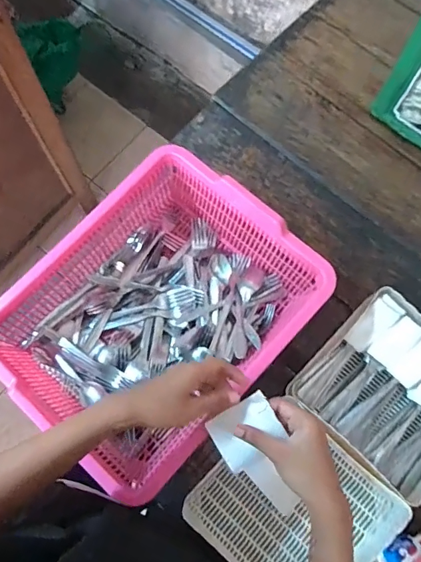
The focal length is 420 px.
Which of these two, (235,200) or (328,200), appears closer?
(235,200)

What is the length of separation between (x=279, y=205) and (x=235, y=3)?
3.154 feet

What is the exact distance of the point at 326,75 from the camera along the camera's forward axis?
0.799m

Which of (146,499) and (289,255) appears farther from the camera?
(289,255)

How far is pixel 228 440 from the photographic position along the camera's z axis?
446 millimetres

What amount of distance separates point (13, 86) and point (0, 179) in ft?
0.689

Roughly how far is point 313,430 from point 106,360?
30.6cm

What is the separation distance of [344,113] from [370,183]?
0.139m

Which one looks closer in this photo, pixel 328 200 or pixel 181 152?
pixel 181 152

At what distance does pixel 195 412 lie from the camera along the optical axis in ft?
1.330

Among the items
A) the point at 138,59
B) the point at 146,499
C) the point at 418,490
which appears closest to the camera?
the point at 146,499

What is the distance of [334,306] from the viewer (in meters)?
0.664

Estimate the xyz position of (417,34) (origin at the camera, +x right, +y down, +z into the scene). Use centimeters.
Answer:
(28.6, -34.1, 63.6)

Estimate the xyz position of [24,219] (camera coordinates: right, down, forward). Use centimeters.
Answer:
(-51.9, -16.7, 115.7)

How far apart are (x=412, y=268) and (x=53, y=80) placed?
4.363 feet

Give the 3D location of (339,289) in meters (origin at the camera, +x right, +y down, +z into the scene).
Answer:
(0.198, 0.016, 0.670)

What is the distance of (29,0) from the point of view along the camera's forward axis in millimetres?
1990

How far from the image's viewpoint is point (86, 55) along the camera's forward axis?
172.9 centimetres

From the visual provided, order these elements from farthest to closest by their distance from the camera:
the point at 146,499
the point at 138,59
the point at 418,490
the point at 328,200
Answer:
the point at 138,59
the point at 328,200
the point at 418,490
the point at 146,499

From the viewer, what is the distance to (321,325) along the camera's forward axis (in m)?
0.659

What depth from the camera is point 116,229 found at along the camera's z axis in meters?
0.611

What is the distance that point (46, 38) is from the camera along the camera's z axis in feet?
4.505

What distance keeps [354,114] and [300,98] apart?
0.098 meters
